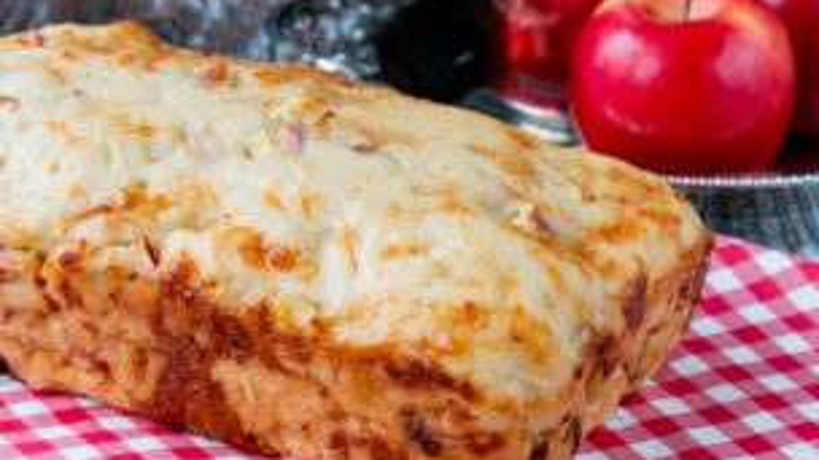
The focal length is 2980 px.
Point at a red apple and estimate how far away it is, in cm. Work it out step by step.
Position in the image: (682, 79)
Edges: (572, 60), (793, 95)
Span in the image = sqrt((793 - 572)^2 + (95 - 60)^2) = 224 px
True span ≈ 7.0 cm
Distance = focal length * true span / span in the image = 2980 * 7.0 / 224 = 93.1 cm
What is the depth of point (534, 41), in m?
0.995
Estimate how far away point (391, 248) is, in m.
0.755
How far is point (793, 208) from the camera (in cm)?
95.0
